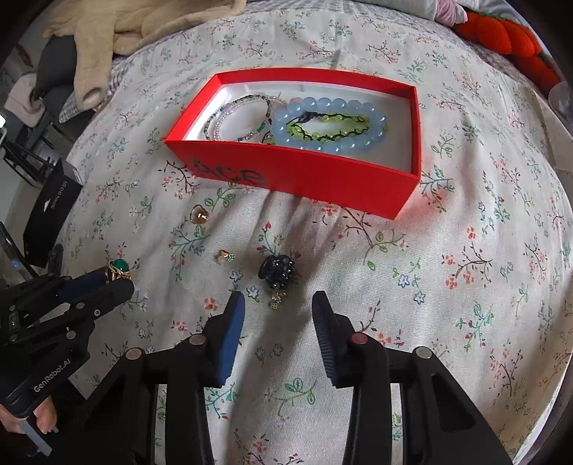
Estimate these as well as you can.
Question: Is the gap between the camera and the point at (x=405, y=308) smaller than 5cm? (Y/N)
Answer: N

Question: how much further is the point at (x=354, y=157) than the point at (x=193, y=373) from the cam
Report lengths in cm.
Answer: about 6.6cm

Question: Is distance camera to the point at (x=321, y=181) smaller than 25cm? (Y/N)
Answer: Y

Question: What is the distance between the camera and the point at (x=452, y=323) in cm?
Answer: about 11.4cm

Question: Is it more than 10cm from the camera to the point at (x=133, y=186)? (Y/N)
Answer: Y

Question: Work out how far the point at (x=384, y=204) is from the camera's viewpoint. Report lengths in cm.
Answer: about 13.0cm

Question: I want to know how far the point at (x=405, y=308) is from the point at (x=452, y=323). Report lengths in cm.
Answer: about 4.5cm

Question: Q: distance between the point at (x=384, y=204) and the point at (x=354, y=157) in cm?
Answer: about 3.6cm

